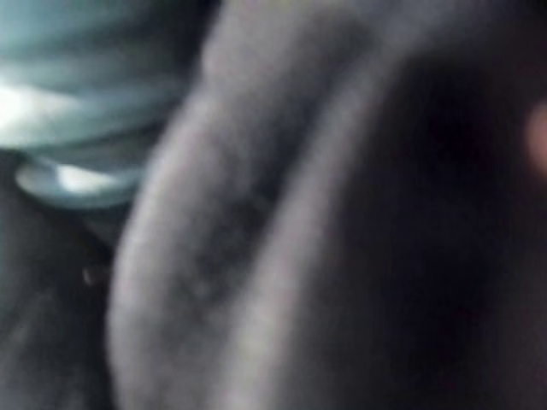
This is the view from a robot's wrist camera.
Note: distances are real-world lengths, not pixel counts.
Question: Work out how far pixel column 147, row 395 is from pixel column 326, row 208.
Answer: 7.2 cm

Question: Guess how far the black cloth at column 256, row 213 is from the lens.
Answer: 6.3 cm

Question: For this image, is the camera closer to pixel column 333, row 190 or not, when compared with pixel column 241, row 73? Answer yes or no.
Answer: No

